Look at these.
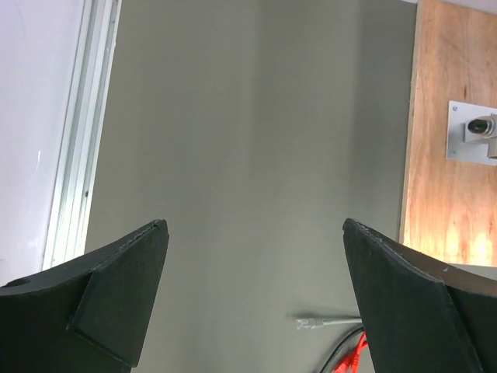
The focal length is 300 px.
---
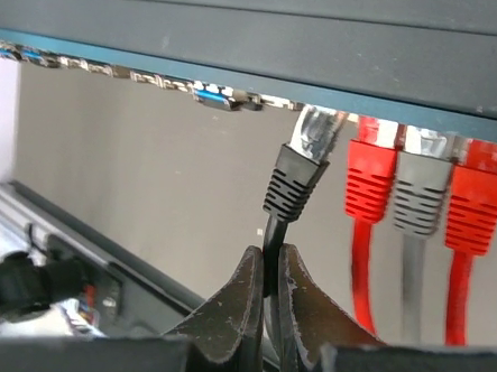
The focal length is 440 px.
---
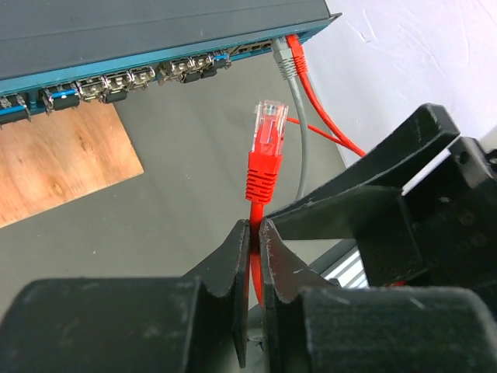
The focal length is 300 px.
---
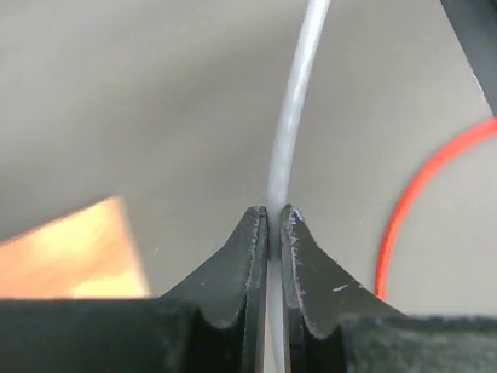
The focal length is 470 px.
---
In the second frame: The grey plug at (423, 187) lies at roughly 0.110m from the camera.
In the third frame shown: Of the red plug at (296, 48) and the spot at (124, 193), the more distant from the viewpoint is the spot at (124, 193).
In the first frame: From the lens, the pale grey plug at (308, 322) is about 0.464m away.
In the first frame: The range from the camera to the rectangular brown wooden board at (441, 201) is 0.500m.
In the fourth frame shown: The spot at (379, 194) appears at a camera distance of 0.318m.
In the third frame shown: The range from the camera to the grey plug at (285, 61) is 0.242m.
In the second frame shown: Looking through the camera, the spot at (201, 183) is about 0.547m away.
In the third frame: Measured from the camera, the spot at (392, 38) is 0.551m away.
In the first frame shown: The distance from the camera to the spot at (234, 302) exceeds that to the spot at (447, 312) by 0.379m.
